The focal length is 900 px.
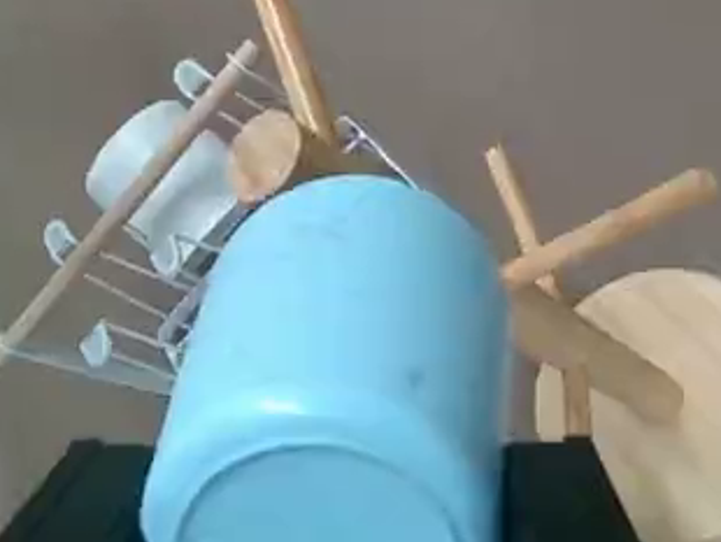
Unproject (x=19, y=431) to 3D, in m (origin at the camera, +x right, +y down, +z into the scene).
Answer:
(-0.296, 0.138, 0.810)

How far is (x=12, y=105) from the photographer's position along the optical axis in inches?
39.11

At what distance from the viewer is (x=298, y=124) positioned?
0.227 meters

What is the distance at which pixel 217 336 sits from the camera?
0.442ft

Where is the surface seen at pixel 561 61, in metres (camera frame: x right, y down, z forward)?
(0.137, -0.143, 0.597)

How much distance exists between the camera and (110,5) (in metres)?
0.942

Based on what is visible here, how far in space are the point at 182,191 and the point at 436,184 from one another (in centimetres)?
17.8

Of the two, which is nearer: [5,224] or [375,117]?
[375,117]

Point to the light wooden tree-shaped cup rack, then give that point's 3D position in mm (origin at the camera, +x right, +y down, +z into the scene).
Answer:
(596, 359), at (101, 37, 387)

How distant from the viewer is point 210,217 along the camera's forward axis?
21.72 inches

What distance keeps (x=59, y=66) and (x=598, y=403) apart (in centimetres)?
71.1

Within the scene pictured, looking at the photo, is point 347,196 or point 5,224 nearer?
point 347,196

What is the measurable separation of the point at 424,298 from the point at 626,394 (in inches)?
12.68

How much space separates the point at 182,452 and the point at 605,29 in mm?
533

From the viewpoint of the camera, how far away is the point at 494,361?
0.141 m

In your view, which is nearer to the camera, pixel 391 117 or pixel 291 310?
pixel 291 310

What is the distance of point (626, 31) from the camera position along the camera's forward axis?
1.885 feet

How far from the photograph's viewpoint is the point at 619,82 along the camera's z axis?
0.567m

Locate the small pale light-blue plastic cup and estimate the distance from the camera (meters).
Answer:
[340,426], 0.116 meters
